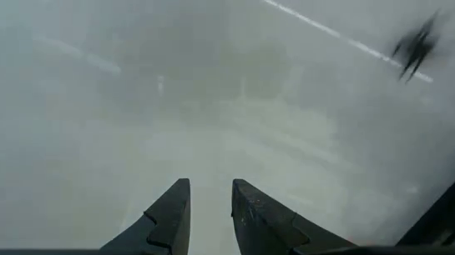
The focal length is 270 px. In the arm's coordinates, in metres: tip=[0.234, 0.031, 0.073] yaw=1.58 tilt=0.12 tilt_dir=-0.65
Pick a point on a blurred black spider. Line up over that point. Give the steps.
Blurred black spider: pixel (416, 43)
Where the gripper would land: (217, 124)
Gap right in the picture ≈ 0.114 m
Gap up in the picture ≈ 0.052 m
Picture right, in the arm's axes = (cos(yaw), sin(yaw)) = (cos(1.58), sin(1.58)) = (-0.009, 1.000)
Picture up, in the arm's axes = (-sin(yaw), cos(yaw)) = (-1.000, -0.009)
Move = gap right × picture right + gap up × picture up = 0.114 × (-0.009, 1.000) + 0.052 × (-1.000, -0.009) = (-0.053, 0.114) m
Goal = tip + move = (0.234, 0.031) + (-0.053, 0.114) = (0.181, 0.145) m
Distance to move = √((-0.053)² + 0.114²) = 0.126 m
Lined up to begin with (within 0.02 m)? 0.126 ≥ 0.02, so no
